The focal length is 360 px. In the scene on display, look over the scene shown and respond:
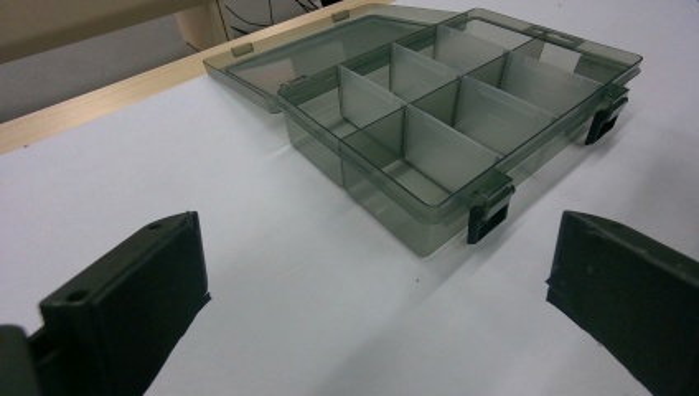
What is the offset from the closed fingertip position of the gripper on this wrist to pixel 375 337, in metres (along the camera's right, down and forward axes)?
(0.002, 0.054, 0.044)

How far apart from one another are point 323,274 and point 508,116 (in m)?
0.141

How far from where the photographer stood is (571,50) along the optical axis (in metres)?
0.251

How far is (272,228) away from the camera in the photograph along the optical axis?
0.202m

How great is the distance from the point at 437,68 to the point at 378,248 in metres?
0.128

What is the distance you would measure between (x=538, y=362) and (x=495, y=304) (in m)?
0.028

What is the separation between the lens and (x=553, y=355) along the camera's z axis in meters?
0.149

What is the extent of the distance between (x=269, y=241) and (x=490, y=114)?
153 mm

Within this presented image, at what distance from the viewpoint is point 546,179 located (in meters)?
0.218

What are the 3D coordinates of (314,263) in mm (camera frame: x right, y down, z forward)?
(-18, 33, 185)

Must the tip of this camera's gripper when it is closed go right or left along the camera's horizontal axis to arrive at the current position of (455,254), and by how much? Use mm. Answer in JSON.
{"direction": "right", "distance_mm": 46}

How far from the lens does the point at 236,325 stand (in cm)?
16.4

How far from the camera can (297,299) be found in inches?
6.76

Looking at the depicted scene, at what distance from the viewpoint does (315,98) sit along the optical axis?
23.9cm

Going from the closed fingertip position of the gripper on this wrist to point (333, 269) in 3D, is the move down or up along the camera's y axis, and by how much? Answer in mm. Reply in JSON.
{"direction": "down", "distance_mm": 29}

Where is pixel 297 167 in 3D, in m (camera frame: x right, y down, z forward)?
(-0.034, -0.021, 0.236)

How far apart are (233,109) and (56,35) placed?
4.620 feet

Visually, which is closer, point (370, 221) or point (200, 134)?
point (370, 221)

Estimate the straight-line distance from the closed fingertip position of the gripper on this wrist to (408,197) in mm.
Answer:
48

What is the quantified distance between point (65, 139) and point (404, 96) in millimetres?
260

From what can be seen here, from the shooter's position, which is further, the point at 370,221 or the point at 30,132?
the point at 30,132

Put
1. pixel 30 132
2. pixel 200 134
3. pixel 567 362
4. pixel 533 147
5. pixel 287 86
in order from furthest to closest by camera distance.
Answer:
pixel 30 132
pixel 200 134
pixel 287 86
pixel 533 147
pixel 567 362

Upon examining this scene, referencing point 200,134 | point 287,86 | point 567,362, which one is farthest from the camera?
point 200,134

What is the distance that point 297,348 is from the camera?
6.13 inches

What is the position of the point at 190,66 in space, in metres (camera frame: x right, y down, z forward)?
(-0.172, -0.143, 0.386)

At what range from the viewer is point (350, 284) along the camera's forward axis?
17.6cm

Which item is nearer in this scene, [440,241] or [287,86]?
[440,241]
